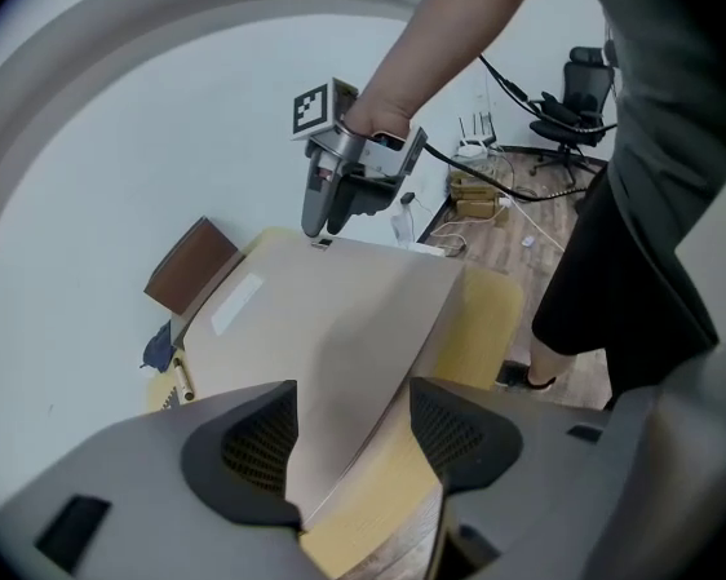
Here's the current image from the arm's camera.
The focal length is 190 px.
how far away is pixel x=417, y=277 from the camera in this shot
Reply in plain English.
157 mm, roughly.
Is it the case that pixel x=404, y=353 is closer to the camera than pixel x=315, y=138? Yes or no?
Yes.
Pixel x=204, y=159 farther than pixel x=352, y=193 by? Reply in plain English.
About 92 mm.
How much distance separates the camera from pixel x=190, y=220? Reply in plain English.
The camera is 374 mm from pixel x=190, y=220.
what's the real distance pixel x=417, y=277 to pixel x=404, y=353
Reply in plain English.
About 63 mm, straight-line.
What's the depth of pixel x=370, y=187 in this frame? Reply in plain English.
Pixel x=370, y=187 sits about 247 mm away.
